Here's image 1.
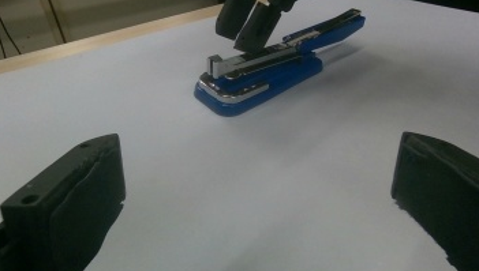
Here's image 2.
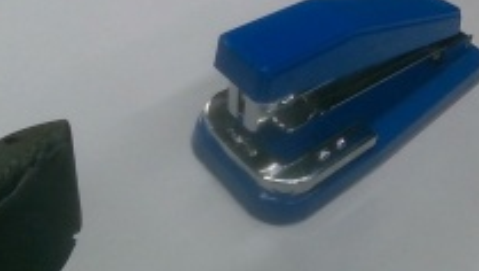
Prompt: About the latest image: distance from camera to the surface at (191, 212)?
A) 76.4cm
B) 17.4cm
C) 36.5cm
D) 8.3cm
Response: B) 17.4cm

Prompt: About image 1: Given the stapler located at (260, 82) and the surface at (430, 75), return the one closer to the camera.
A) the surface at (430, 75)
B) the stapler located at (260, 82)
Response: B) the stapler located at (260, 82)

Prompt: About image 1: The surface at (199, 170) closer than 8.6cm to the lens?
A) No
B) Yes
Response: A) No

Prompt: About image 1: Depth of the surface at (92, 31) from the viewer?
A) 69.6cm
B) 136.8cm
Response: B) 136.8cm

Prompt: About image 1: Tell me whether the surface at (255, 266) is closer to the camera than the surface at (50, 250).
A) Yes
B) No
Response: B) No

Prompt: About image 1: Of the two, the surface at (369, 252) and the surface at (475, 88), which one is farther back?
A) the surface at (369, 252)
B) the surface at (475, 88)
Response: B) the surface at (475, 88)

